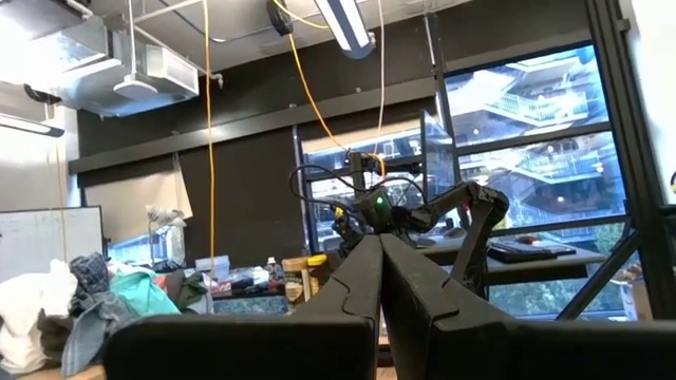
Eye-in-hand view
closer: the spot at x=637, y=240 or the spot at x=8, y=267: the spot at x=637, y=240
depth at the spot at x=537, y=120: 2.9m
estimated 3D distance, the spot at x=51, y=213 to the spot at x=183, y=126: 1.6m
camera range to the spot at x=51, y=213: 3.4m
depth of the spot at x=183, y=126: 3.5m
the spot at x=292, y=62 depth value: 3.3m
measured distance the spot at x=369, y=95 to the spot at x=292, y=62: 0.8m
